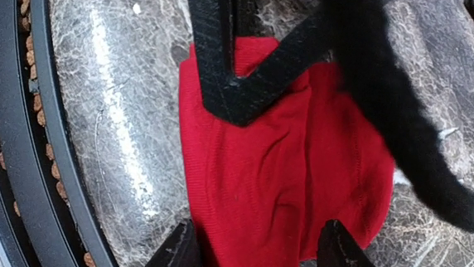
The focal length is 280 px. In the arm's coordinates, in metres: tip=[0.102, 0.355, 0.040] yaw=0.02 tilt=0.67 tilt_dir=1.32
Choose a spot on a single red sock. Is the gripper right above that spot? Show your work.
Single red sock: at (281, 185)
Where the gripper would land: (253, 226)
Gap right in the picture ~ 0.009 m
Gap up in the picture ~ 0.014 m
Picture right, in the arm's axes = (cos(yaw), sin(yaw)) = (cos(0.02), sin(0.02)) = (1.000, 0.020)
Picture up, in the arm's axes = (-sin(yaw), cos(yaw)) = (-0.020, 1.000)
Move = gap right * picture right + gap up * picture up = 0.009 * (1.000, 0.020) + 0.014 * (-0.020, 1.000) = (0.009, 0.014) m
Target = tip + move = (0.102, 0.355) + (0.009, 0.014) = (0.111, 0.369) m
Distance to move = sqrt(0.009**2 + 0.014**2) = 0.017 m
Lined up (within 0.02 m)? 0.017 < 0.02, so yes
